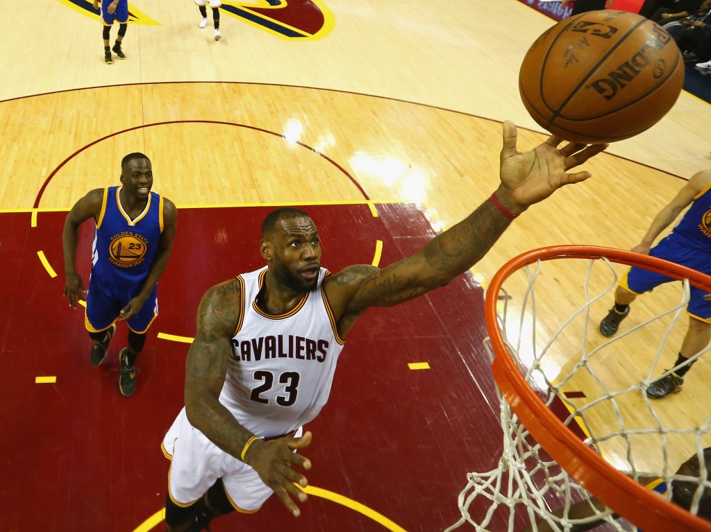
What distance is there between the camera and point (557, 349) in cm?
502

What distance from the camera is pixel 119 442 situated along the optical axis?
387 centimetres

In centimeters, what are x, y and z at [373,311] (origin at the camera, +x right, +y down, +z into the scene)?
(15, 38, 512)

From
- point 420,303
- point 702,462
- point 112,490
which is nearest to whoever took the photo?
point 702,462

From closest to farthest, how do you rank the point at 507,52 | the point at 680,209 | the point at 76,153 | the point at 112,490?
1. the point at 112,490
2. the point at 680,209
3. the point at 76,153
4. the point at 507,52

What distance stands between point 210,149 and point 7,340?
3.38 m

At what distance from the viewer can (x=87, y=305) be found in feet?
13.2

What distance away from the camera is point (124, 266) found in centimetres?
379

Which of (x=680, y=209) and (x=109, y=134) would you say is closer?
(x=680, y=209)

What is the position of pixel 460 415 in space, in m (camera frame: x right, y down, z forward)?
(0.74, 1.05, 4.32)

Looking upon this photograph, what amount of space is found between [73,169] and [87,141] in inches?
25.2

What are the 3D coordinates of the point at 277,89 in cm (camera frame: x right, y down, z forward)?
(-111, -252, 875)

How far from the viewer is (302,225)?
2582mm

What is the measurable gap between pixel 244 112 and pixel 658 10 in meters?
8.24

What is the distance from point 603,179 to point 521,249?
2244 millimetres

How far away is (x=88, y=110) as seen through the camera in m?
7.66

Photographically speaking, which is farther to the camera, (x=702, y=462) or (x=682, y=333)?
(x=682, y=333)

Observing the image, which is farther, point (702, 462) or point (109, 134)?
point (109, 134)

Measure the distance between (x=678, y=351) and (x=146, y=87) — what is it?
7.11m

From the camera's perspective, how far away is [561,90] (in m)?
2.34

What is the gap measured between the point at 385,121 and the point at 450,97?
1528mm

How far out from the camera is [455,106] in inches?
355

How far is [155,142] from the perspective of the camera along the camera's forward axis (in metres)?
7.09
